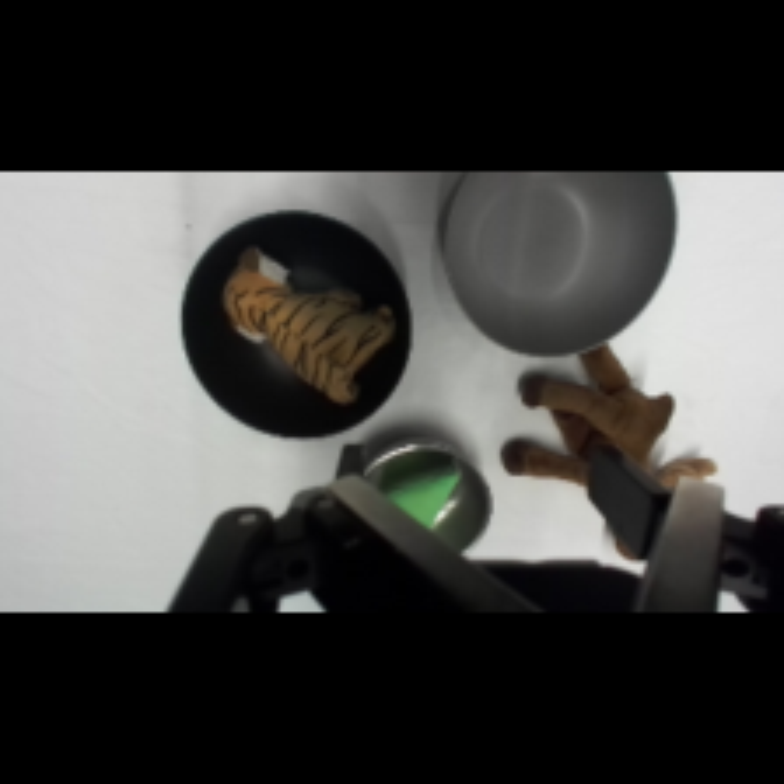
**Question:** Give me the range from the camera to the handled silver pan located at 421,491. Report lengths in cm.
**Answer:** Around 35.9 cm

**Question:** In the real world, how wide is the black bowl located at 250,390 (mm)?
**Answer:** Around 177 mm

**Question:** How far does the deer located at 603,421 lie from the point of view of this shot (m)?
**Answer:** Around 0.367 m

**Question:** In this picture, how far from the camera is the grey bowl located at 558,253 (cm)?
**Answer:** Around 37.4 cm

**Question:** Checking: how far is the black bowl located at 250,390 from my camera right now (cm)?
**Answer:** Around 36.7 cm

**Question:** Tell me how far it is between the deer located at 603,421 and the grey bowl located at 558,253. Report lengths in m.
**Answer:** Around 0.153 m

